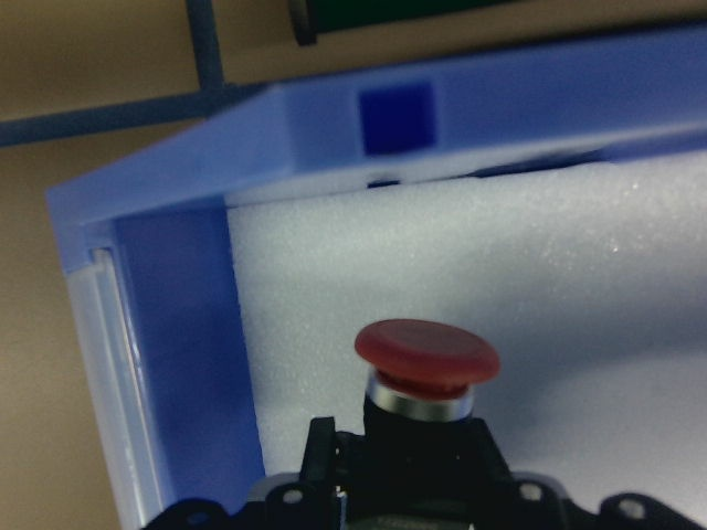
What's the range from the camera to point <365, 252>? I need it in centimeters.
18.3 centimeters, roughly.
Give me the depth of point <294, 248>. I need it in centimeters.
18.4 centimeters.
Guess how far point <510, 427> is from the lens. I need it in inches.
It's roughly 7.5 inches from the lens.
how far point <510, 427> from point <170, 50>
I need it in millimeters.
I'd say 196 millimeters.
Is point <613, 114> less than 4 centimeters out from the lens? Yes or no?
No.
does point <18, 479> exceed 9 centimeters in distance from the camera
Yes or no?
Yes.
